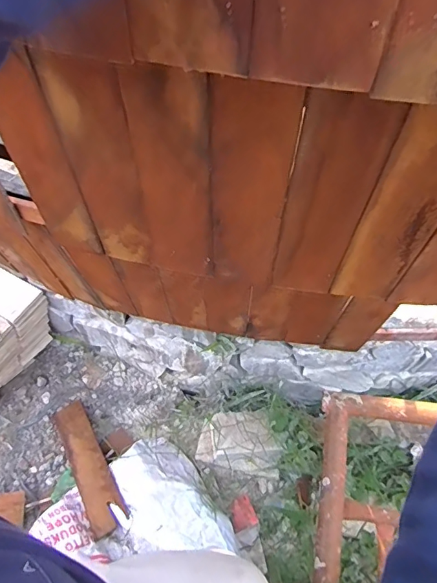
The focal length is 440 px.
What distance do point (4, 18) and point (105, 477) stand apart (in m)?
1.006

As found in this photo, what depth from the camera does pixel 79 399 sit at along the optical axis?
1.191m

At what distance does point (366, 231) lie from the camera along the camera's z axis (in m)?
0.474

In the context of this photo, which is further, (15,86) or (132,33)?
(15,86)

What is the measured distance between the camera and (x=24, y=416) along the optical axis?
3.850 ft

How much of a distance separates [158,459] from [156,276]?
52.2 cm

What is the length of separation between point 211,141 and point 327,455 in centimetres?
65.4

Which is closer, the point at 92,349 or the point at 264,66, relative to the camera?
the point at 264,66

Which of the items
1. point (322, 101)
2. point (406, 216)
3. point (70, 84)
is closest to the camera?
point (322, 101)

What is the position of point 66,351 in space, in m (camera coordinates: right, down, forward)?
(-0.428, 0.168, 1.238)

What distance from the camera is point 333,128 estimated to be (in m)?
0.372

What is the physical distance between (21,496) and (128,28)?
1.121m

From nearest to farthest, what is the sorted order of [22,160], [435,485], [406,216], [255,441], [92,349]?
[435,485] → [406,216] → [22,160] → [255,441] → [92,349]

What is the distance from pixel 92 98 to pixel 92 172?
107 millimetres

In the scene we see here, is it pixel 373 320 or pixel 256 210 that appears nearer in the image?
pixel 256 210

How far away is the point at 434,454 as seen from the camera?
27.8 cm

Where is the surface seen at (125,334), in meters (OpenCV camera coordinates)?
(-0.231, 0.107, 1.095)

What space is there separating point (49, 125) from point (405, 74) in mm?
345

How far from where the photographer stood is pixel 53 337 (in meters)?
1.228

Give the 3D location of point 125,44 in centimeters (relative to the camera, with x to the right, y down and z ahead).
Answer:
(-6.1, -16.0, 28.5)

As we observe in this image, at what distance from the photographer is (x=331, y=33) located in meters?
0.256

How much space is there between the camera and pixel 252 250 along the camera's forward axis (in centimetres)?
54.3

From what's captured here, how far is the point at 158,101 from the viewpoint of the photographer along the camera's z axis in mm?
384
